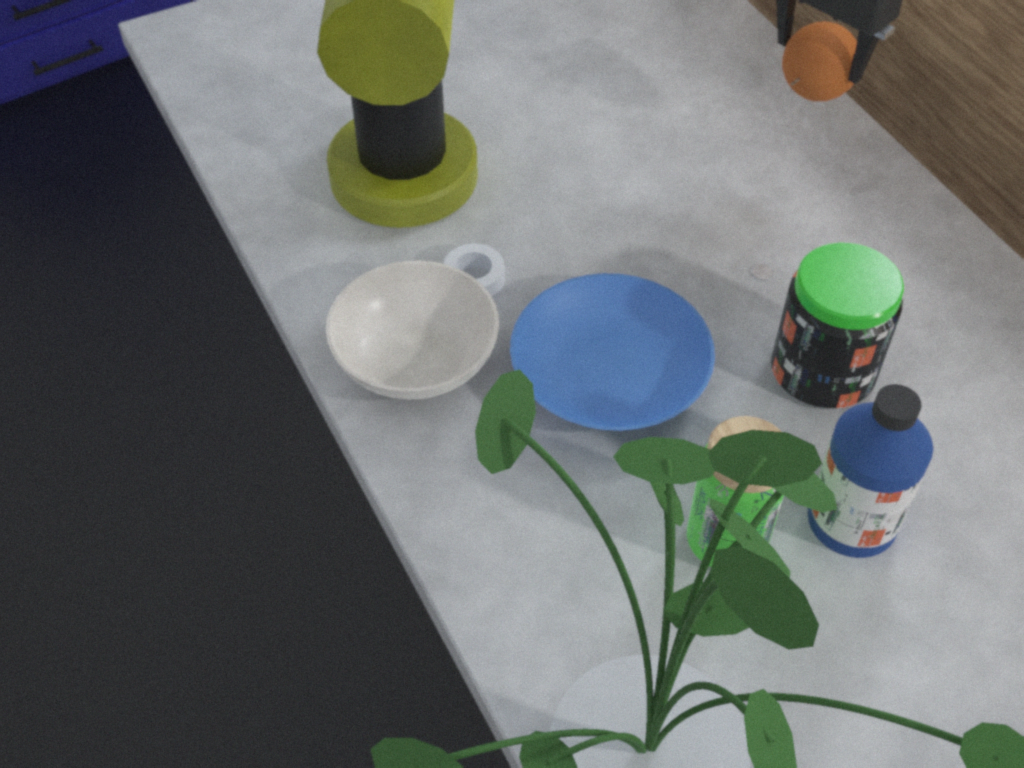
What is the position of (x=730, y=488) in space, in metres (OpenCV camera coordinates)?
(0.147, 0.070, 0.854)

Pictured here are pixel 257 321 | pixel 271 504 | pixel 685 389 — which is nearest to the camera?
pixel 685 389

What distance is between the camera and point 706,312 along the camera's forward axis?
42.91 inches

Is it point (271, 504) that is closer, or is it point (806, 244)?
point (806, 244)

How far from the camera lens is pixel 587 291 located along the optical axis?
3.532 feet

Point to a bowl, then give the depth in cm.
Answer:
(412, 329), 107.3 cm

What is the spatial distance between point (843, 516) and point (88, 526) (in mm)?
1187

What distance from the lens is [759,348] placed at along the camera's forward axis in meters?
1.065

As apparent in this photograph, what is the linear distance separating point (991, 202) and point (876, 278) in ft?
1.267

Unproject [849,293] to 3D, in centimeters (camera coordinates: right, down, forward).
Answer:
(25.4, -6.8, 95.2)

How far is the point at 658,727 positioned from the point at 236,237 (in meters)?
0.640

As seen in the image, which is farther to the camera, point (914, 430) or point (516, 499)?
point (516, 499)

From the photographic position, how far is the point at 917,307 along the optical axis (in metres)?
1.094

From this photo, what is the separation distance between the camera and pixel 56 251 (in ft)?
6.836

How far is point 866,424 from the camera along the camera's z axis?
33.91 inches

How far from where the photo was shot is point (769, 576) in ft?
1.629

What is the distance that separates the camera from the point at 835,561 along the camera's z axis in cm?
93.8

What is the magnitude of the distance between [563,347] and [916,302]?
312mm
